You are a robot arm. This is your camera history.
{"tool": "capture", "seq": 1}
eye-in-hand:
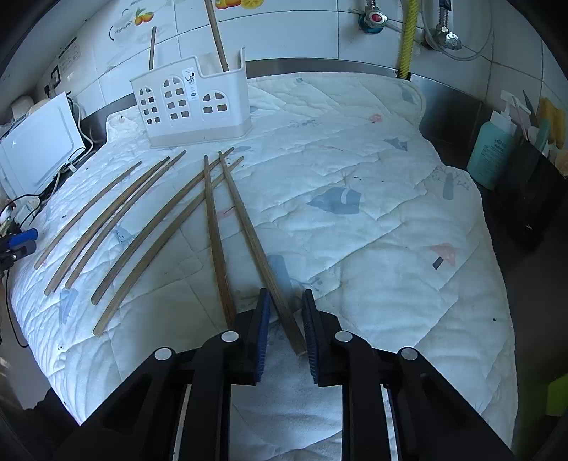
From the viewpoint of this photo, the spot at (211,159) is 25.5 centimetres away.
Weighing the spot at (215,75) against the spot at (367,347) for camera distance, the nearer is the spot at (367,347).
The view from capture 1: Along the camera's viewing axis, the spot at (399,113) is 31.0 centimetres out.
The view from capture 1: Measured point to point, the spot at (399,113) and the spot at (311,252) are 34.9 centimetres apart.
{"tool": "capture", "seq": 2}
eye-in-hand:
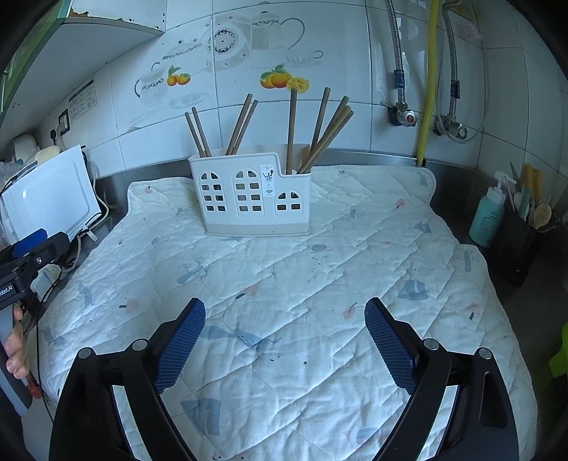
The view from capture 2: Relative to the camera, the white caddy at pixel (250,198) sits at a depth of 33.6 centimetres.
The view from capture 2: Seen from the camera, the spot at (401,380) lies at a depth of 6.3 centimetres.
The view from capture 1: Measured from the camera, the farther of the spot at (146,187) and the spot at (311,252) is the spot at (146,187).
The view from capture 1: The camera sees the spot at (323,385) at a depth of 6.3 centimetres.
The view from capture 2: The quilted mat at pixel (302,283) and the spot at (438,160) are 44.7 centimetres apart.
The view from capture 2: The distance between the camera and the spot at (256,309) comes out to 24.7 centimetres.
